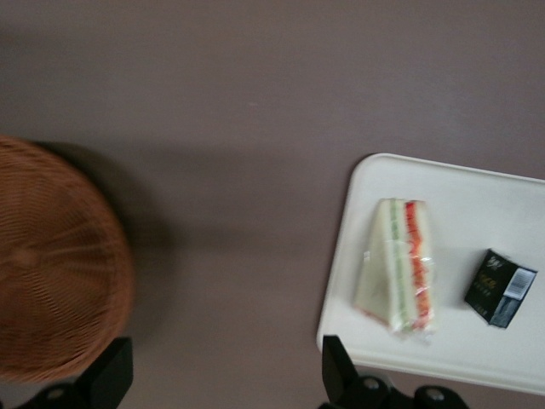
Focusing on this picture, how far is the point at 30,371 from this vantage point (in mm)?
396

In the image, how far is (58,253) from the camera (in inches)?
15.82

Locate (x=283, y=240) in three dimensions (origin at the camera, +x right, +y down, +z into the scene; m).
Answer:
(0.011, 0.038, 0.399)

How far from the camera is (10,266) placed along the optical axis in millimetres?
403

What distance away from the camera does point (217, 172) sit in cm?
38.6

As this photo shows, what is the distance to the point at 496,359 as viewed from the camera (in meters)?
0.419

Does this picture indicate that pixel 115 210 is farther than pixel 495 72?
Yes

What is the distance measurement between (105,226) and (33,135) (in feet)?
0.504

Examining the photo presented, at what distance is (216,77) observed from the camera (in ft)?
1.192

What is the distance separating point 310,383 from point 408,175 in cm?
29.7

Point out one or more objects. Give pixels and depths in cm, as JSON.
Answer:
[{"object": "sandwich", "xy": [399, 267], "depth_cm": 33.8}]

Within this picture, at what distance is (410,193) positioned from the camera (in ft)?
1.245

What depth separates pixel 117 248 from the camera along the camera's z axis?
0.352m

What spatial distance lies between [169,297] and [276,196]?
0.192 m

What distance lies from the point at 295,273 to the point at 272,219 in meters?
0.074

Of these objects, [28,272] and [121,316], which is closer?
[121,316]

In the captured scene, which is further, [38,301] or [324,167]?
[38,301]

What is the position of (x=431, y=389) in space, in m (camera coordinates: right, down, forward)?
(0.047, 0.055, 0.099)
